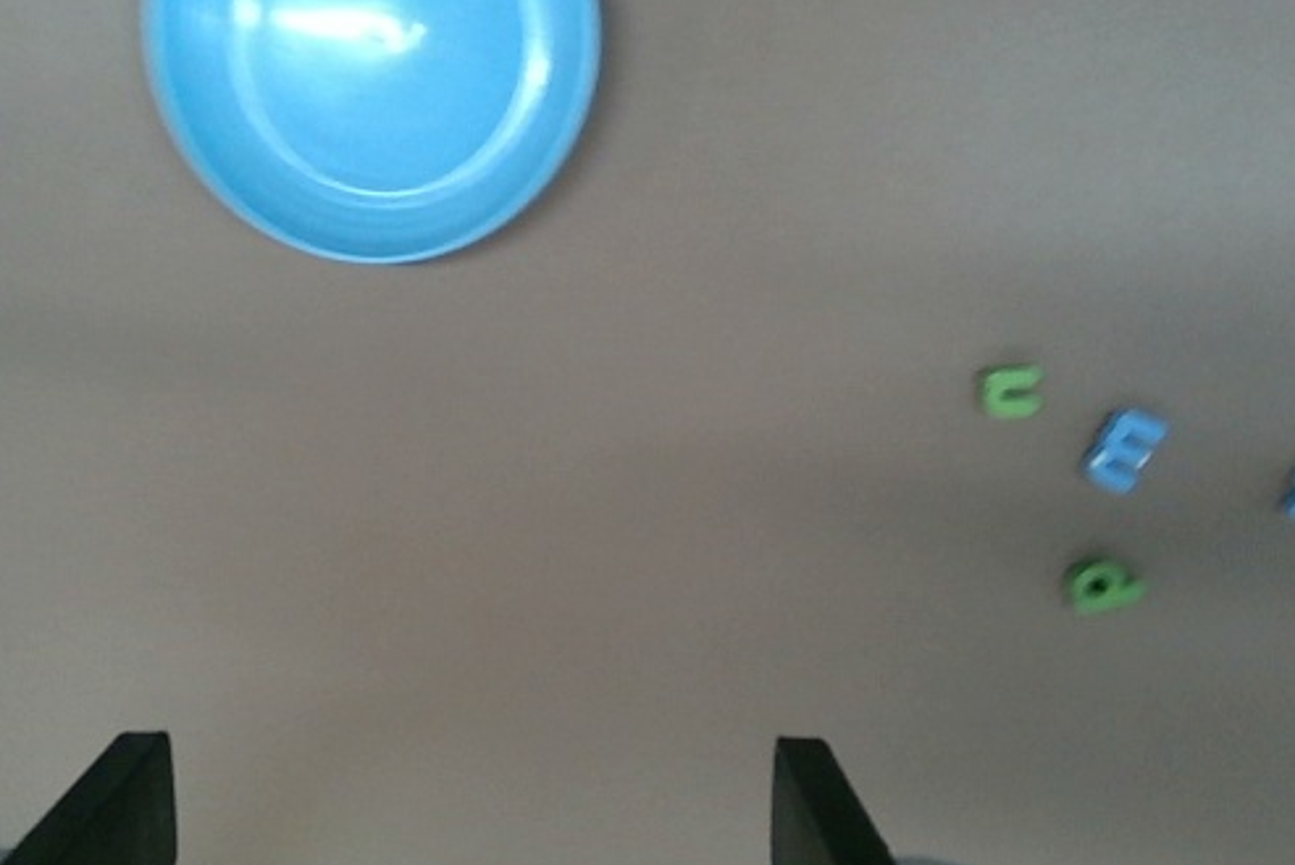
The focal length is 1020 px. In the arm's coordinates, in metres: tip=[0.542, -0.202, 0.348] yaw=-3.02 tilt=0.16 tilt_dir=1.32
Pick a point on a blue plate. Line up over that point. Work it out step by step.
Blue plate: pixel (371, 22)
Spot straight below the gripper: (555, 367)
Offset right in the image ≈ -0.081 m
Offset up in the image ≈ 0.163 m
Image right, in the arm's axes = (cos(yaw), sin(yaw)) = (cos(-3.02), sin(-3.02)) = (-0.993, -0.121)
Image up, in the arm's axes = (-sin(yaw), cos(yaw)) = (0.121, -0.993)
Move = offset right × image right + offset up × image up = -0.081 × (-0.993, -0.121) + 0.163 × (0.121, -0.993) = (0.100, -0.152) m
New position = tip + move = (0.542, -0.202) + (0.100, -0.152) = (0.642, -0.354) m
Distance to move = √(0.100² + (-0.152)²) = 0.182 m
Lined up to begin with (within 0.02 m)? 0.182 ≥ 0.02, so no
